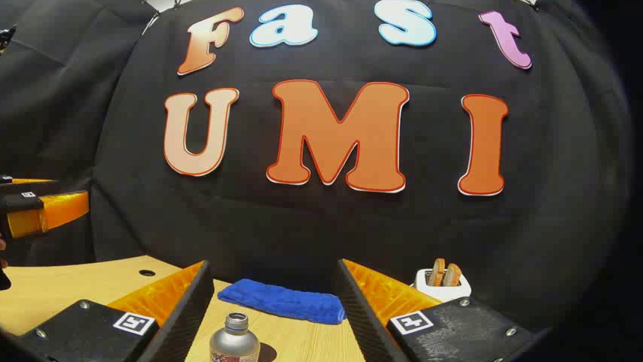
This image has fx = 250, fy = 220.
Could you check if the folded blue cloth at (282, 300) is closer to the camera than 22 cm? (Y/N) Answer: N
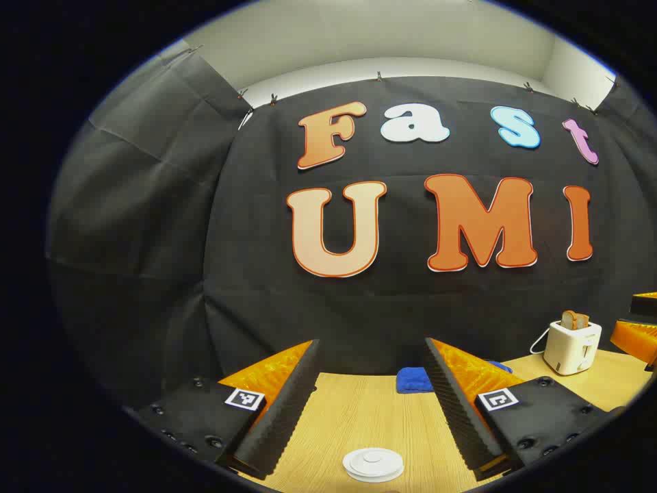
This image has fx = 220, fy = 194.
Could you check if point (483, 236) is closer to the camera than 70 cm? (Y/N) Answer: Y
